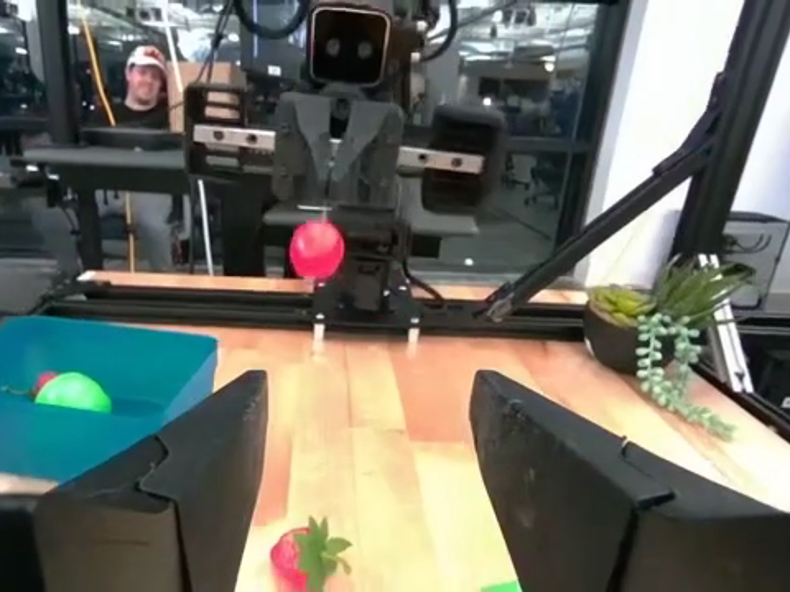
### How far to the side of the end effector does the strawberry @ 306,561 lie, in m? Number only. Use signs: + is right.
-0.020

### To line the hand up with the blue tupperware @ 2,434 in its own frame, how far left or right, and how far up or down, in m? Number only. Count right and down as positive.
(-0.224, 0.148)

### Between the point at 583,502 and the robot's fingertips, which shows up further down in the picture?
the point at 583,502

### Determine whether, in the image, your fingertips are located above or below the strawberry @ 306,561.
above

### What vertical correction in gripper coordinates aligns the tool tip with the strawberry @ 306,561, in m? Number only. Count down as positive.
0.172

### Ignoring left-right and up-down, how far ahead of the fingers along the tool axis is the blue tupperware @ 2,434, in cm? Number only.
20.2

